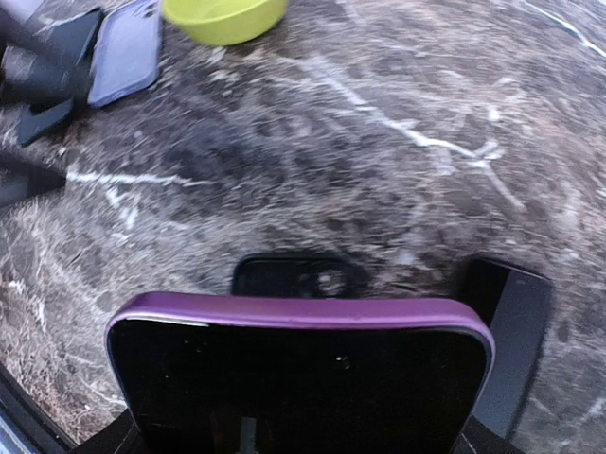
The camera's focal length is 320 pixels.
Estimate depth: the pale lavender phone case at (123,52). Estimated at 26.8 centimetres.
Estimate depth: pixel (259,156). Estimated at 22.0 centimetres.
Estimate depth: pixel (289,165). Estimated at 21.6 centimetres.
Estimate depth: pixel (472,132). Estimated at 20.6 centimetres.
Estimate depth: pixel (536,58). Estimated at 21.7 centimetres.
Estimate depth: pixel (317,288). Estimated at 19.3 centimetres.
